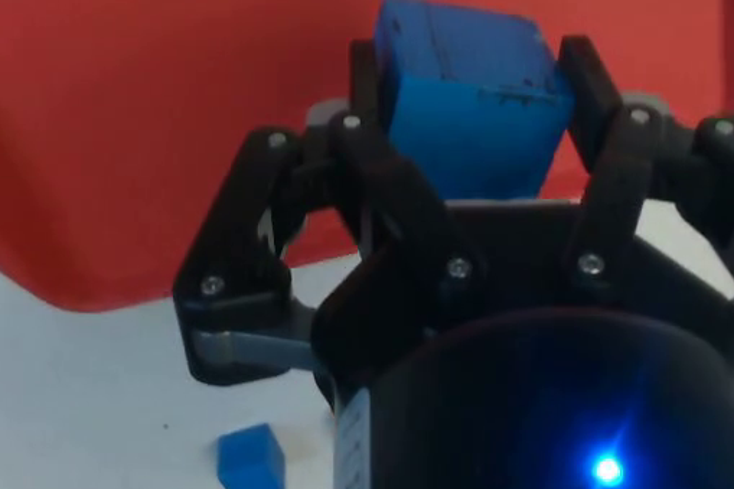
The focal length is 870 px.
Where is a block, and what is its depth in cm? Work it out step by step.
Location: (251, 457)
Edge pixels: (218, 474), (282, 456)
Span in the image = sqrt((282 - 218)^2 + (474 - 456)^2) = 66 px
True span ≈ 3.8 cm
Distance = focal length * true span / span in the image = 870 * 3.8 / 66 = 50.1 cm
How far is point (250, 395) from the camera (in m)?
0.491
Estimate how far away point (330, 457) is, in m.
0.523
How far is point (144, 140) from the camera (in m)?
0.398
